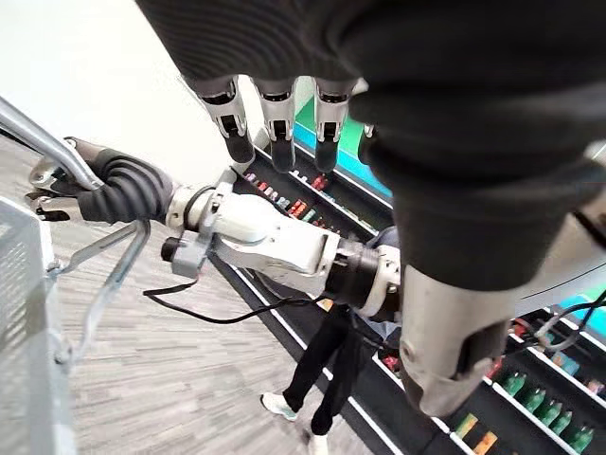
Prompt: In the actual world, pixel x=468, y=227 is how far from pixel x=167, y=214 in centimeters? Number only.
Response: 28.8

Prompt: Range to pixel x=294, y=46 in centimeters? Number only.
Response: 7.4

Prompt: In terms of depth, which comes first from the camera: pixel x=468, y=227 or pixel x=24, y=68?
Response: pixel x=468, y=227

Prompt: Estimate depth: pixel x=61, y=196. [centimeters] Number only.
Response: 26.9

